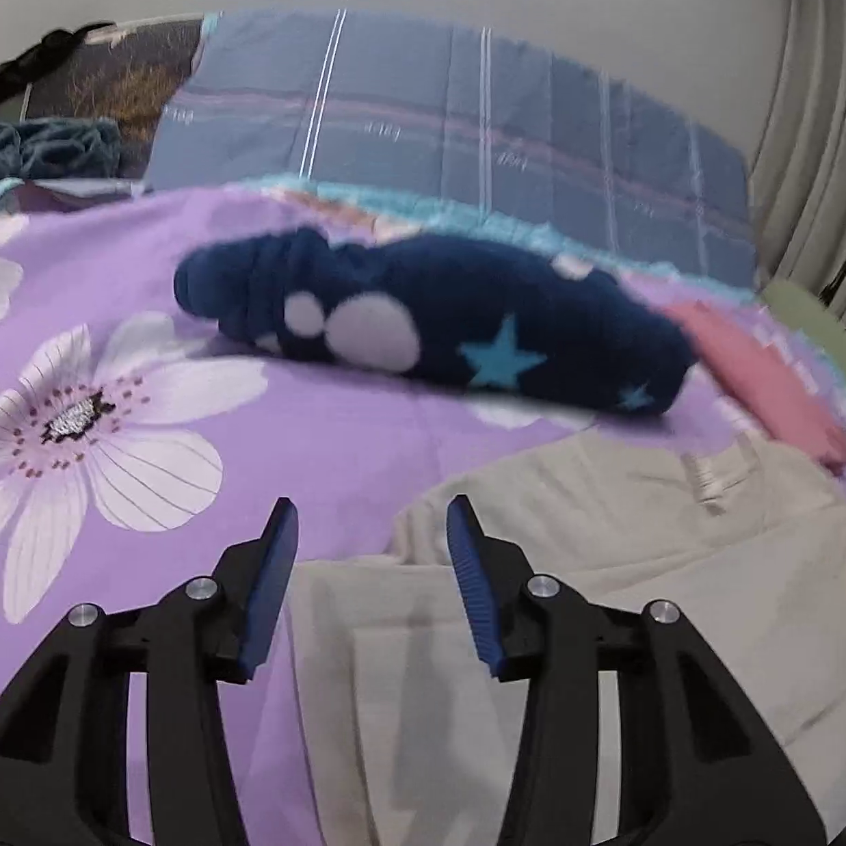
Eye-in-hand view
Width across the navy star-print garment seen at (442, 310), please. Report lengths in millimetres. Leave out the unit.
93
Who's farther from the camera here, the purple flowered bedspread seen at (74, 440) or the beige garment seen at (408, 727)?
purple flowered bedspread
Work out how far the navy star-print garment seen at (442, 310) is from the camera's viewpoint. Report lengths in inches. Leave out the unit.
9.3
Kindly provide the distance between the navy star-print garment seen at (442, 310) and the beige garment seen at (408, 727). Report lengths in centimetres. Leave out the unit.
20.6
